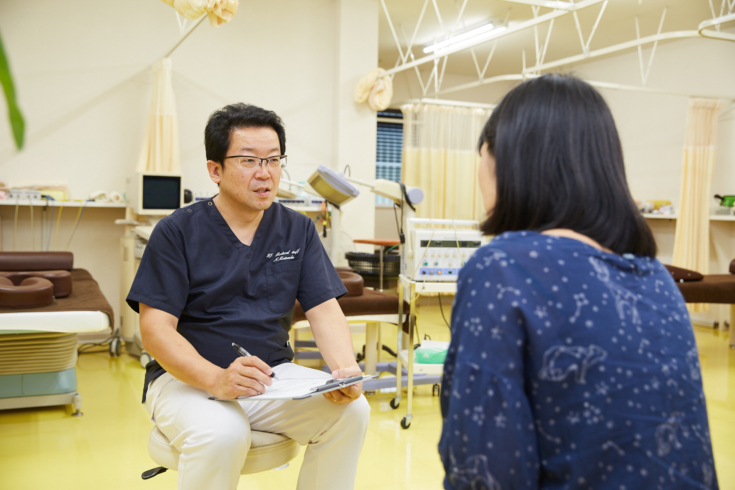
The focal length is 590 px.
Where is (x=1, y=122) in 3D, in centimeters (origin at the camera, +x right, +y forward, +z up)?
(-243, 390, 81)

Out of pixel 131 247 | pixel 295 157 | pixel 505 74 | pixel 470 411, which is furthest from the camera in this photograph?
pixel 505 74

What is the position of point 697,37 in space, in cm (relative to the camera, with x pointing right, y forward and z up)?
(302, 535, 190)

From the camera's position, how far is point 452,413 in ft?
2.43

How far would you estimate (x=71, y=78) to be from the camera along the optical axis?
412 centimetres

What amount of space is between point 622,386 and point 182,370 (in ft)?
3.31

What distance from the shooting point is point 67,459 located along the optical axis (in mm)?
2338

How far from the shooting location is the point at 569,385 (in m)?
0.72

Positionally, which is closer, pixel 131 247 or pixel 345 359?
pixel 345 359

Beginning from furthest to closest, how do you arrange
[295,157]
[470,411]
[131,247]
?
[295,157] > [131,247] > [470,411]

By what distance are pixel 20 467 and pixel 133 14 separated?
3.27 metres

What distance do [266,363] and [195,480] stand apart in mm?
364

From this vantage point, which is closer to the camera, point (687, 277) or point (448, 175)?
point (687, 277)

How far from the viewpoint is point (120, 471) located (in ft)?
7.38

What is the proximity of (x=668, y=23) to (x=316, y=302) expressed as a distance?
5243 millimetres

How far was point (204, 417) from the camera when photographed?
1.32 m

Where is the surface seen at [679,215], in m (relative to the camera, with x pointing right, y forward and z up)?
(2.72, 5.10, 0.25)

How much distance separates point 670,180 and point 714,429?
11.7 feet

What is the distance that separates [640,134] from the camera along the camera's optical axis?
611 cm

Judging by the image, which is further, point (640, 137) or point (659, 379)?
point (640, 137)

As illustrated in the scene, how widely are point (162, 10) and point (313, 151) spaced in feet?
5.07

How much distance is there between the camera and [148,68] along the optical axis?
170 inches

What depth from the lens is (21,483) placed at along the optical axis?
6.97 ft
